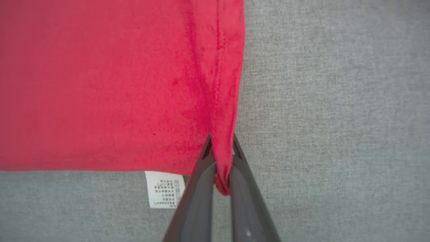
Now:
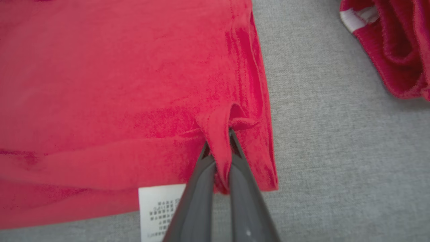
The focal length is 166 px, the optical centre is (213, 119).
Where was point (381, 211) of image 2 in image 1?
[342, 64]
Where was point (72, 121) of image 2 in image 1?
out of view
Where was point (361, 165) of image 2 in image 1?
[328, 25]
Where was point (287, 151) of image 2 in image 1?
[261, 8]
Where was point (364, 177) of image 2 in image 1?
[330, 35]
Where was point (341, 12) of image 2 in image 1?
out of view
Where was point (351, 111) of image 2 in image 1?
out of view
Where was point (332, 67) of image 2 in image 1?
out of view
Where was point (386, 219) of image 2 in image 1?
[346, 71]
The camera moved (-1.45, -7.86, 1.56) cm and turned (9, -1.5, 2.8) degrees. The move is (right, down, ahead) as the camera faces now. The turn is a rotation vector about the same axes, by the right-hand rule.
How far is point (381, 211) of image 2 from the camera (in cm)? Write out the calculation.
In image 1: (342, 64)
Lens distortion: too large to triangulate
Depth ≈ 9.2 cm
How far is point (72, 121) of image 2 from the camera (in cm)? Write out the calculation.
In image 1: out of view, so can't triangulate
Depth ≈ 12.1 cm
